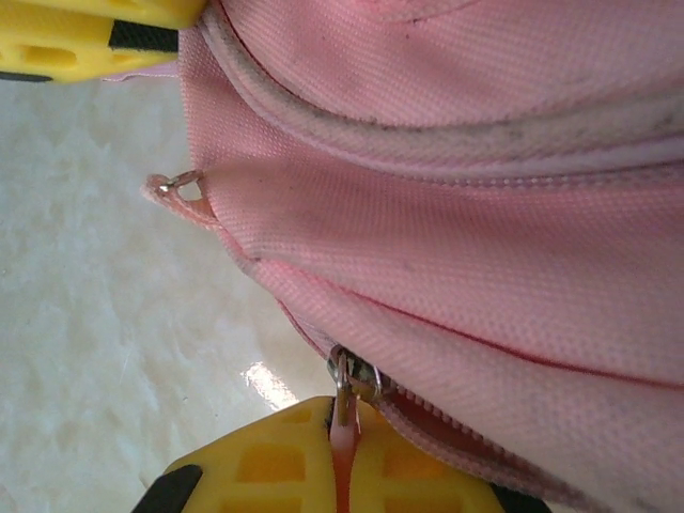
Can you tell if the surface at (148, 145) is more than 330 millimetres away from the camera?
no

What's the depth of the surface at (28, 291) in this frame?
The camera is 217 millimetres from the surface at (28, 291).

Looking at this photo, would you say the surface at (33, 203) is nearer to the camera than the surface at (140, 274)?
no

how far apart the surface at (140, 274) and the surface at (28, 291)
Estimated: 80 millimetres.

Measured from the camera, is the surface at (295, 468) farther than the surface at (68, 423)?
no

How far is the surface at (33, 203) from the surface at (295, 468)?
Around 240 millimetres.

